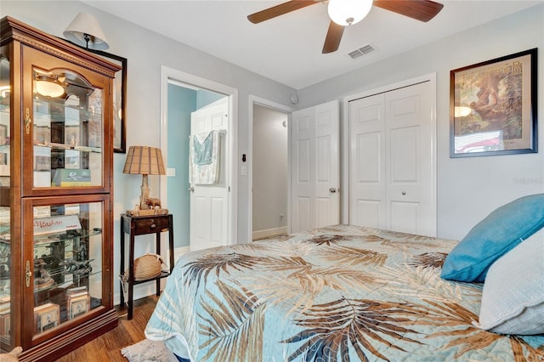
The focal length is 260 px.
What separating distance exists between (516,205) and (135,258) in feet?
8.52

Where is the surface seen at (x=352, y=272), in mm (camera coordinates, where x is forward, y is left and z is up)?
(1116, -340, -387)

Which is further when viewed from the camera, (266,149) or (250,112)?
(266,149)

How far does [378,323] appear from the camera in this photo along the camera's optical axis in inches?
28.1

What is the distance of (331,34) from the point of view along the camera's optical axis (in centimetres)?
203

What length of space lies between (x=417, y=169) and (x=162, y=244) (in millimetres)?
2711

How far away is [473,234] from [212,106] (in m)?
3.18

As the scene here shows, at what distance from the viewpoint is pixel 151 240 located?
2.49 m

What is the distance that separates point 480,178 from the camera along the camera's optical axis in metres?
2.40

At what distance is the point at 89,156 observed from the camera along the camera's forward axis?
1854 mm

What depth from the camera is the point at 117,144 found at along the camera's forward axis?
2.23 m

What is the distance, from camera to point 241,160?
3.28 metres

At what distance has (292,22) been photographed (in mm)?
2355

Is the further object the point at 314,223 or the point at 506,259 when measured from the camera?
the point at 314,223

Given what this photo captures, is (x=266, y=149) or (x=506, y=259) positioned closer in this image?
(x=506, y=259)

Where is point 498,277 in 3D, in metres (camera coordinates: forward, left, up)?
(0.74, -0.64, -0.27)

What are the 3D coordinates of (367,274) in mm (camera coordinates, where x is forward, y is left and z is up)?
(1093, -397, -386)

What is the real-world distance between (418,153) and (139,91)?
2.83 m

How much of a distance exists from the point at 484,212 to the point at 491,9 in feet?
5.68

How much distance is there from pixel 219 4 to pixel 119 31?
3.02 ft

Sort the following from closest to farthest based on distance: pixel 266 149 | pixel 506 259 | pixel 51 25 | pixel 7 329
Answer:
pixel 506 259 → pixel 7 329 → pixel 51 25 → pixel 266 149

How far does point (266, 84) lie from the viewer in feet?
11.7

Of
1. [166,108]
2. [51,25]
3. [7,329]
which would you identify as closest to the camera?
[7,329]
